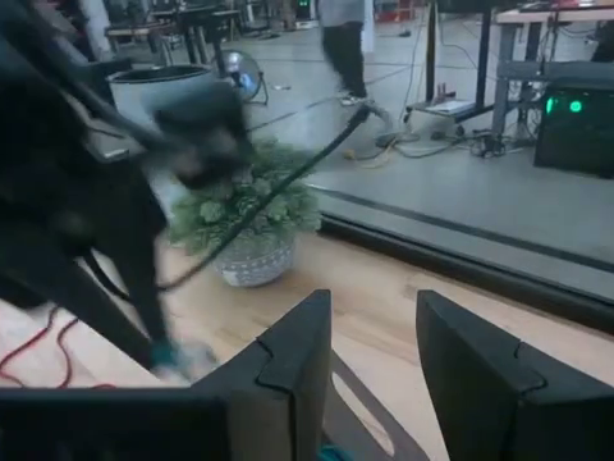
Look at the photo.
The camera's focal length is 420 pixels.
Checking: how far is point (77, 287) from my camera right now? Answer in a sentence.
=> From the viewpoint of this photo, point (77, 287) is 16.9 cm away.
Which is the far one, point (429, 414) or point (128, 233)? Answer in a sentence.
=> Measured from the camera, the farther of point (429, 414) and point (128, 233) is point (429, 414).
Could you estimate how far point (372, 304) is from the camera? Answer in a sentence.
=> The camera is separated from point (372, 304) by 38.3 cm.
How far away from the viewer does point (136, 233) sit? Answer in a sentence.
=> From the viewpoint of this photo, point (136, 233) is 18.1 cm away.
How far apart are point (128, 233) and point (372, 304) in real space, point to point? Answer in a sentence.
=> The distance from point (128, 233) to point (372, 304) is 25.4 cm.
